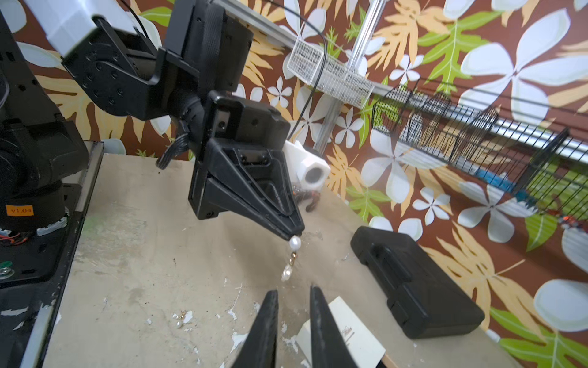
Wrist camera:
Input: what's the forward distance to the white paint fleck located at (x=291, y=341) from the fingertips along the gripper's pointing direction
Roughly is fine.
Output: Roughly 0.11 m
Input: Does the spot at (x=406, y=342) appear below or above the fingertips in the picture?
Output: Below
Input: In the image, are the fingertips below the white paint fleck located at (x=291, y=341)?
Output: No
